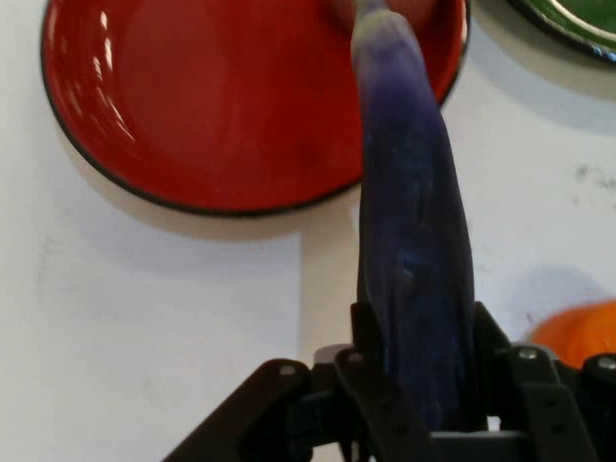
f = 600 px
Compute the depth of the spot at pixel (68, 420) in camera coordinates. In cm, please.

It's 32.3 cm away.

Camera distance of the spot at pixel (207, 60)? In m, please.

About 0.372 m from the camera.

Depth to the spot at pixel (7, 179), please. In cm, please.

Depth: 36.6 cm.

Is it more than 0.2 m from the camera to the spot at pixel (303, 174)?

yes

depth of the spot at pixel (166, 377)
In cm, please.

The spot at pixel (166, 377) sits about 32.4 cm away.

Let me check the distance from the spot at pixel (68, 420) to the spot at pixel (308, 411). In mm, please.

Just about 239 mm.

